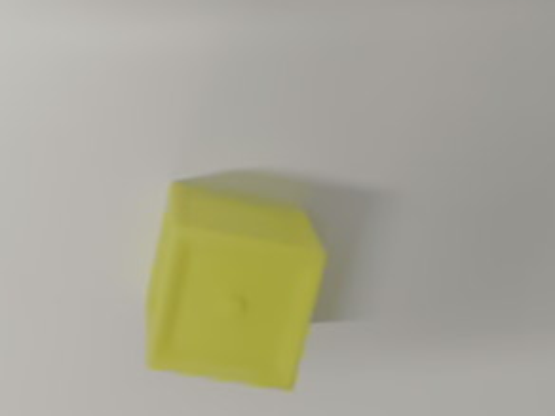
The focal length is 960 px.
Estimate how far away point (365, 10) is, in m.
0.36
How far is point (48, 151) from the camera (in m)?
0.37
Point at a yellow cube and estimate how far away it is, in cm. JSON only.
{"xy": [236, 278], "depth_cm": 33.3}
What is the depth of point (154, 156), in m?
0.37
